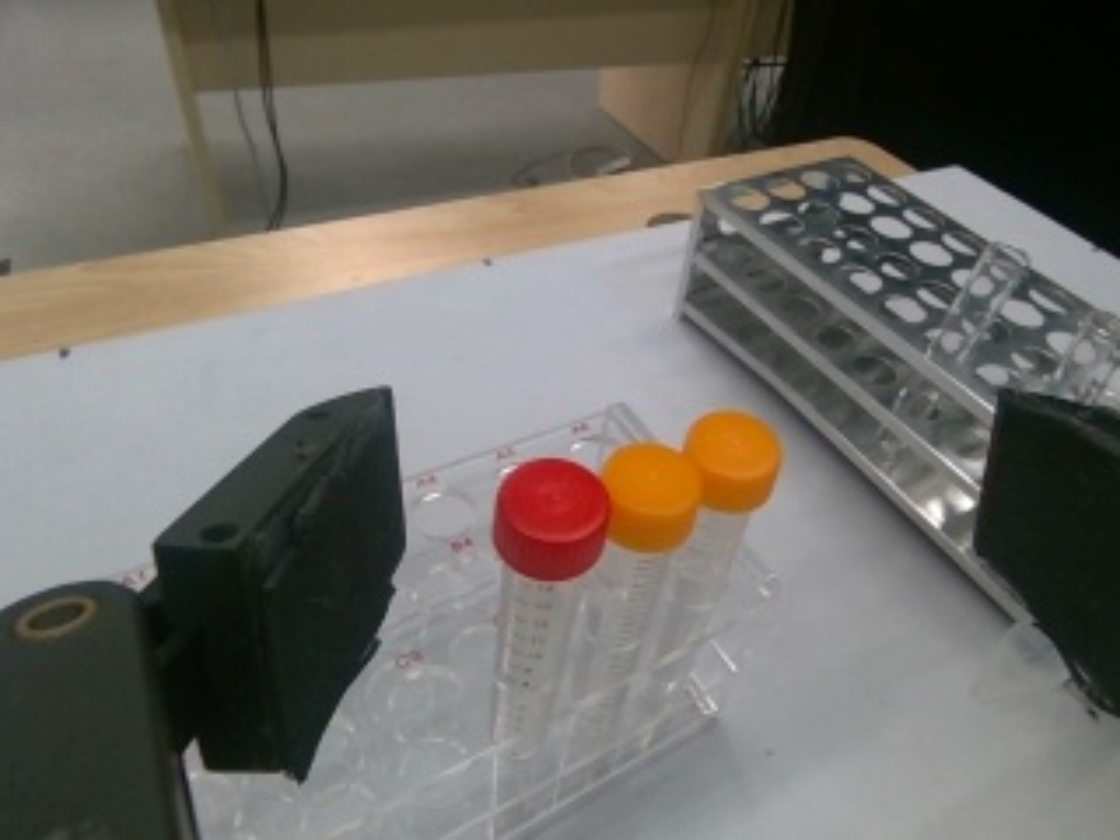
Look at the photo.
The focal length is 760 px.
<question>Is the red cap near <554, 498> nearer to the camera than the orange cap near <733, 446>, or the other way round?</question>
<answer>The red cap</answer>
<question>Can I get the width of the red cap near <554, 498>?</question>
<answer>0.020 meters</answer>
